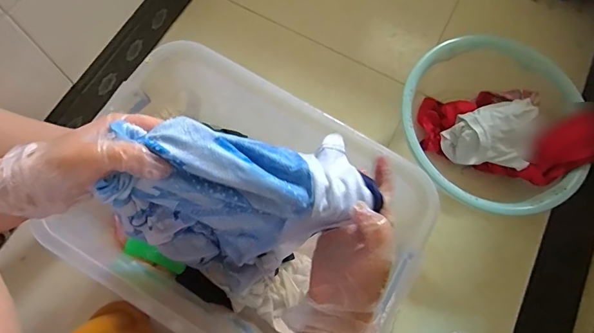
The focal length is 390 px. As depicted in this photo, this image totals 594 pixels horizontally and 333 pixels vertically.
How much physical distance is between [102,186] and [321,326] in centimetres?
20.6

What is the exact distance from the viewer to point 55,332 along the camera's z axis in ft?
2.26

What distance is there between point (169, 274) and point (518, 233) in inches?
27.55

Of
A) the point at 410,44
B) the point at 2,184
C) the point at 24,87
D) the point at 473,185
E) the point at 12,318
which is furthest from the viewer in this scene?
the point at 410,44

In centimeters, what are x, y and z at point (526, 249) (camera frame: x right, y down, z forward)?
(47.9, 17.4, 81.4)

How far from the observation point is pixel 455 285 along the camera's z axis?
32.03 inches

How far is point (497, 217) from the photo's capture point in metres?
0.83

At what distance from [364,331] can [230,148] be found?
182mm

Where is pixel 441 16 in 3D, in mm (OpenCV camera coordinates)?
(364, -379, 984)

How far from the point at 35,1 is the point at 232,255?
47.9 centimetres

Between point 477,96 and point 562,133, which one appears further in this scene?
point 477,96

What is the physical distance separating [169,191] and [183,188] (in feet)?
0.05

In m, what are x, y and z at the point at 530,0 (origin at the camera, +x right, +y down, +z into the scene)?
(0.611, -0.436, 1.021)

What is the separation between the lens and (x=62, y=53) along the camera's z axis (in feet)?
2.19

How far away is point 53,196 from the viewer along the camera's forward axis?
0.30m

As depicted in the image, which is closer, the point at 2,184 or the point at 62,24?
the point at 2,184

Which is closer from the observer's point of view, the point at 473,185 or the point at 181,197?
the point at 181,197

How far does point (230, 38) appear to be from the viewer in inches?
34.26

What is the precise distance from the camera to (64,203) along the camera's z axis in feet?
1.03

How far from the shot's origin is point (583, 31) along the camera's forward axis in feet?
3.20

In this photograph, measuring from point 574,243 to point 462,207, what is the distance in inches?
10.08

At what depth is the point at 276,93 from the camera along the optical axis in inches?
23.35

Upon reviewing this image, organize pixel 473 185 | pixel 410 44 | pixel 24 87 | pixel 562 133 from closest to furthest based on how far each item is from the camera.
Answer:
pixel 24 87 < pixel 562 133 < pixel 473 185 < pixel 410 44
